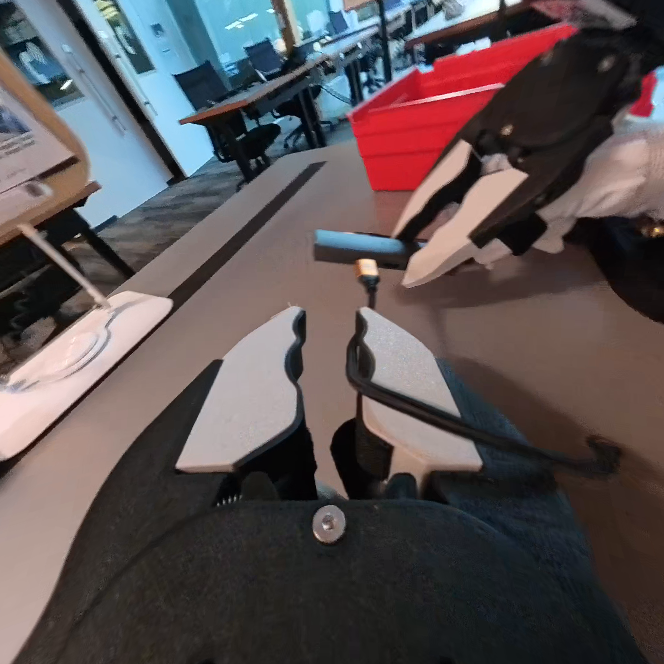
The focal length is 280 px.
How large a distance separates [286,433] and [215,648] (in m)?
0.037

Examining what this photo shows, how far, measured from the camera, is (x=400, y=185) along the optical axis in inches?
15.51

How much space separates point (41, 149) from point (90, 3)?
16.896 ft

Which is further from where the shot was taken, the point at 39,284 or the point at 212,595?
the point at 39,284

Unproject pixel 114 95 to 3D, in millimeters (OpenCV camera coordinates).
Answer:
(-2784, -3033, 3575)

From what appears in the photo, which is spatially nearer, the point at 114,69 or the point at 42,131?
the point at 42,131

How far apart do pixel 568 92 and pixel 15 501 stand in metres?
0.467

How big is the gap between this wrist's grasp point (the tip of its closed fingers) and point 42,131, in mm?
366

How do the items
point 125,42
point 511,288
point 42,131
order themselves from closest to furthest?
point 511,288 < point 42,131 < point 125,42

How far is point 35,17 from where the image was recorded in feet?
9.615

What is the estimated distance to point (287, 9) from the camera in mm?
3312

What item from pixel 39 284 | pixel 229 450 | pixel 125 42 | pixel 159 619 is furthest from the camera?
pixel 125 42

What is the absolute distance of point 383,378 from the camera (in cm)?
8.6

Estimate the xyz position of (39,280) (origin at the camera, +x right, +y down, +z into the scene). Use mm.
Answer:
(-1300, -230, 1237)

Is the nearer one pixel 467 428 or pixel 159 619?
pixel 159 619

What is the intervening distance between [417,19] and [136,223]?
511.4cm

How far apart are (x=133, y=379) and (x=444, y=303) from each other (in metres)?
0.318

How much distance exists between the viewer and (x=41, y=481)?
235 mm

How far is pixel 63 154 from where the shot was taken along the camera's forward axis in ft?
0.933

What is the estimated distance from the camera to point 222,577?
4.3cm

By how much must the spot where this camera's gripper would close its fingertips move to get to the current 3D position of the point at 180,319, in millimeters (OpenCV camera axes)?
(-186, -6, 200)

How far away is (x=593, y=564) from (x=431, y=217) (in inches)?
8.32

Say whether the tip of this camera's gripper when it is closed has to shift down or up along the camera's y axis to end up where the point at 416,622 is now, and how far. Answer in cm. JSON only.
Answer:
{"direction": "down", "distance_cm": 5.0}

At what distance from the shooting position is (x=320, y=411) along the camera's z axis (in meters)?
0.206

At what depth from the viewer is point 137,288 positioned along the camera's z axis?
0.442 meters

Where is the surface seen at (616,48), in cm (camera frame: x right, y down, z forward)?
(13.2, -13.2, 12.9)

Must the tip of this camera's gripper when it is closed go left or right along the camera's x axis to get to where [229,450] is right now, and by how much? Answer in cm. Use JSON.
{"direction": "left", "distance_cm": 2.4}
